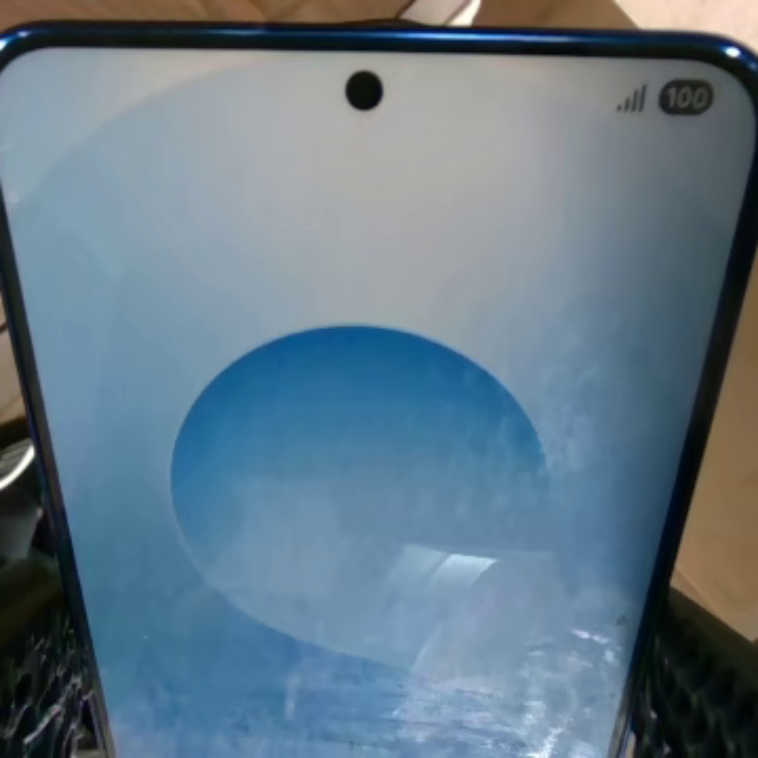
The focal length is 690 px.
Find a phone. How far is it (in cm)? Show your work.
Location: (373, 243)
Opposite edges: (26, 389), (716, 389)
Span in the image = 716 - 26 = 690 px
Real span: about 7.1 cm
Distance from the camera = focal length * real span / span in the image = 690 * 7.1 / 690 = 7.1 cm
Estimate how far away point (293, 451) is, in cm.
7.4
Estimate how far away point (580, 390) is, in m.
0.070
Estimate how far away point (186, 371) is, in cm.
7.0
